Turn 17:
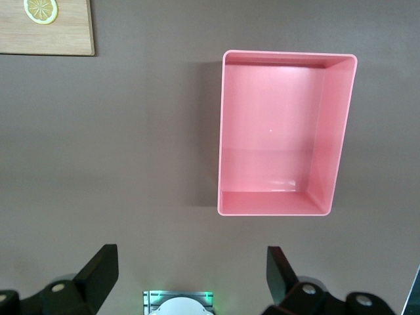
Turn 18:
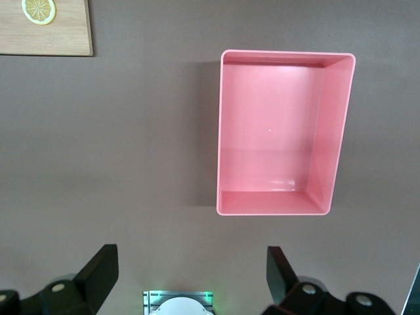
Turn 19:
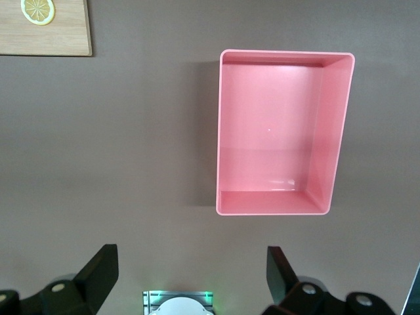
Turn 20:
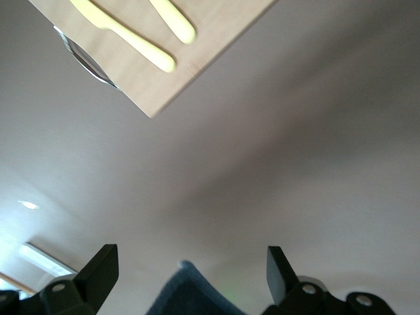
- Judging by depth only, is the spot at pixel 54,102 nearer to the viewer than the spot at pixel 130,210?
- yep
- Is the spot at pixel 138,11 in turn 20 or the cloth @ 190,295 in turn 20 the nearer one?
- the cloth @ 190,295 in turn 20
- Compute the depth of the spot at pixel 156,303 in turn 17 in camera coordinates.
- 71.8 centimeters
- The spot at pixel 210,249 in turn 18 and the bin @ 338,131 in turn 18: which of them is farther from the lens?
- the spot at pixel 210,249 in turn 18
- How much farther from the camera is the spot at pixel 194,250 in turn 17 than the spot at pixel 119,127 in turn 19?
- 10.1 centimeters
